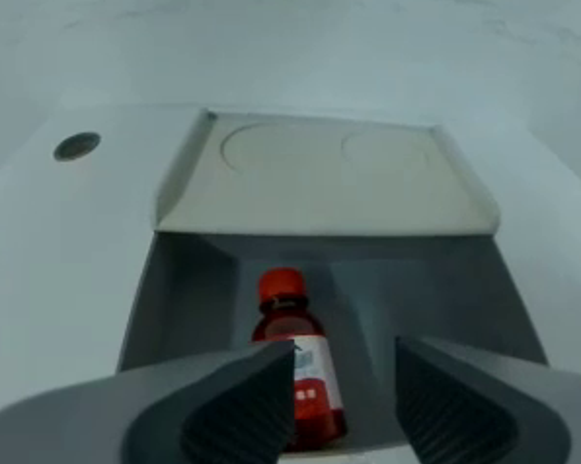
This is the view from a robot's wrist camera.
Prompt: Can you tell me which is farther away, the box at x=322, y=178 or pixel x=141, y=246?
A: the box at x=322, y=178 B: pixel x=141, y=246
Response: B

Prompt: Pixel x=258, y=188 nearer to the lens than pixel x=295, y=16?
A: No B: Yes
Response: B

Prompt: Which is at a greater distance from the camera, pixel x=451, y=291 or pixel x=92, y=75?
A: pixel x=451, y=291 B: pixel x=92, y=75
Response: B

